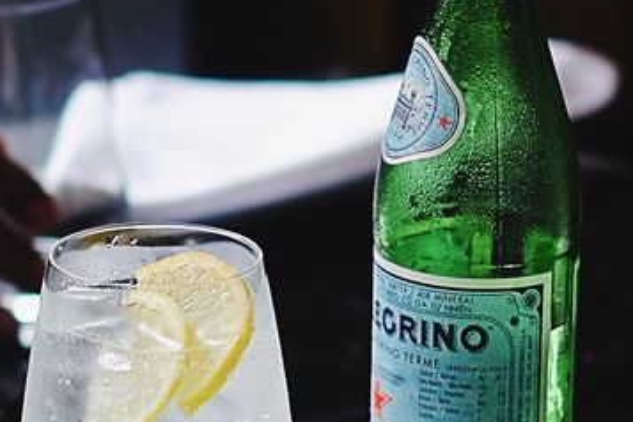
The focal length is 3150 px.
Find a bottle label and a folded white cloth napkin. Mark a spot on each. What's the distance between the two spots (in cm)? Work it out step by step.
Bottle label: pixel (458, 401), depth: about 94.0 cm
Folded white cloth napkin: pixel (277, 135), depth: about 128.9 cm
Gap across the image: about 7.9 cm
Depth gap = 128.9 - 94.0 = 34.9 cm
Distance = sqrt(gap across the image^2 + depth gap^2) = sqrt(7.9^2 + 34.9^2) = 35.8 cm
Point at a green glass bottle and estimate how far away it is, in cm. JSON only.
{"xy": [476, 252], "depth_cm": 98.9}
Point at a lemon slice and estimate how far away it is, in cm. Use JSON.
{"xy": [133, 375], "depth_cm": 89.5}
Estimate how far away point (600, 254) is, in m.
1.243
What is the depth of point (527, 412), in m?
0.942
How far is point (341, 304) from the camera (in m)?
1.191
